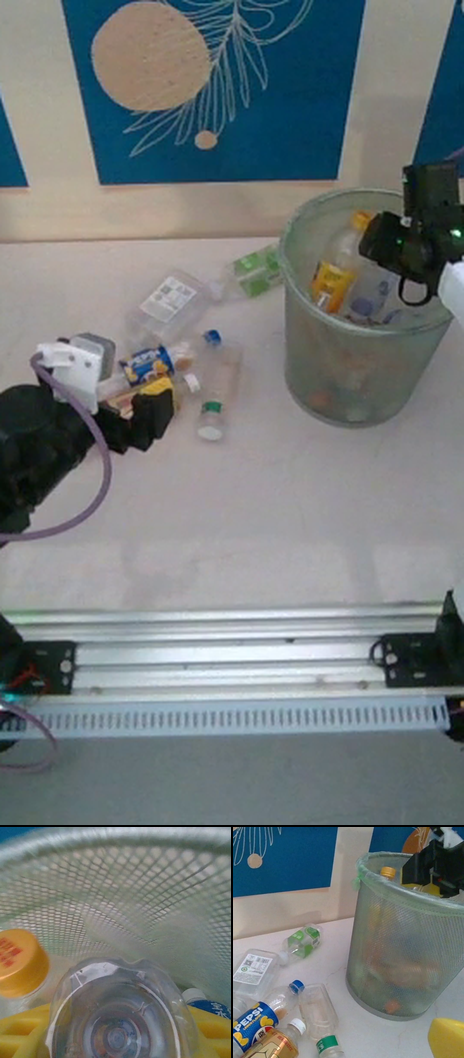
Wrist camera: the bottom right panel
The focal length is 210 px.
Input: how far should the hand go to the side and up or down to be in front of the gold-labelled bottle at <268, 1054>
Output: left: 3.2 inches / down: 7.6 inches
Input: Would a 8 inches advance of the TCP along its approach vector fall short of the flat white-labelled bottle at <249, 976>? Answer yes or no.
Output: yes
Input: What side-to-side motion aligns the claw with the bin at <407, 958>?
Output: right: 5.2 inches
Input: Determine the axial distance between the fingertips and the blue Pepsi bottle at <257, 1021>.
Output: 7.6 inches
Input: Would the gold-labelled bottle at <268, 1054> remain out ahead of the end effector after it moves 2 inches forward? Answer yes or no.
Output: yes
